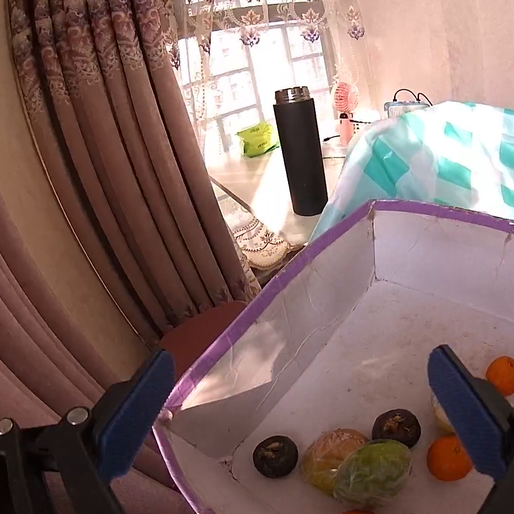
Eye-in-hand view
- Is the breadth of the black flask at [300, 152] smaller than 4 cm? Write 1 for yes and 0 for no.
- 0
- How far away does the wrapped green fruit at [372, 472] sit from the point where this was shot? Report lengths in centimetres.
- ~17.3 cm
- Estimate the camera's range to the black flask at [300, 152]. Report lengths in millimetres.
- ~473 mm
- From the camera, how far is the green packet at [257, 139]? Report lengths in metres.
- ~0.902 m
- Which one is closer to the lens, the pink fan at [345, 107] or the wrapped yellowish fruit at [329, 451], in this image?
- the wrapped yellowish fruit
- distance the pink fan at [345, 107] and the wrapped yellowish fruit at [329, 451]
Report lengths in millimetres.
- ~818 mm
